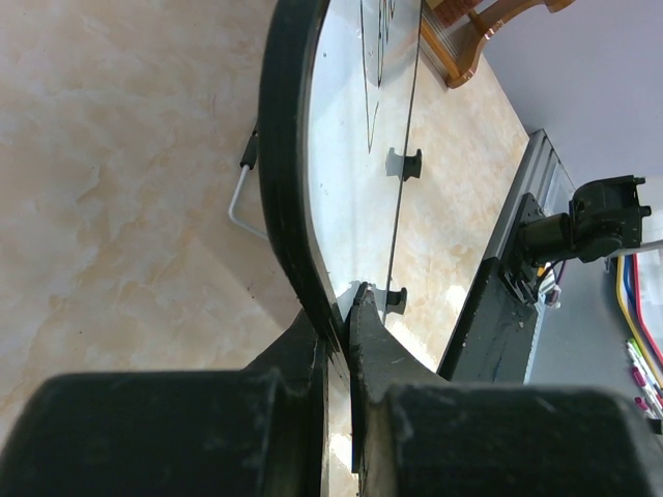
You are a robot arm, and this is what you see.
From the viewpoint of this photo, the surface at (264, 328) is twenty-eight centimetres away.
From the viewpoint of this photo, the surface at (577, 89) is seventy centimetres away.
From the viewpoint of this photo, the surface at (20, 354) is nineteen centimetres away.
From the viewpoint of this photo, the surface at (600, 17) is sixty-three centimetres away.
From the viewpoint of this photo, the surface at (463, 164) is fifty-four centimetres away.
